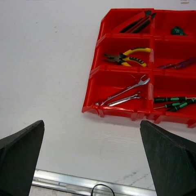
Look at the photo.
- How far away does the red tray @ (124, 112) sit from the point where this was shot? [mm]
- 426 mm or so.
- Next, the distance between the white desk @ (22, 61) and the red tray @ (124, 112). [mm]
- I get 412 mm.
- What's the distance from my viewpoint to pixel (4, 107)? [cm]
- Pixel (4, 107) sits about 50.4 cm away.
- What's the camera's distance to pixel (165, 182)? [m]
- 0.100 m or so.
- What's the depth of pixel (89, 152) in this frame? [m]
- It's 0.430 m away.
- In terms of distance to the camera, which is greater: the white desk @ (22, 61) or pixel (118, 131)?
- The white desk @ (22, 61), by depth.
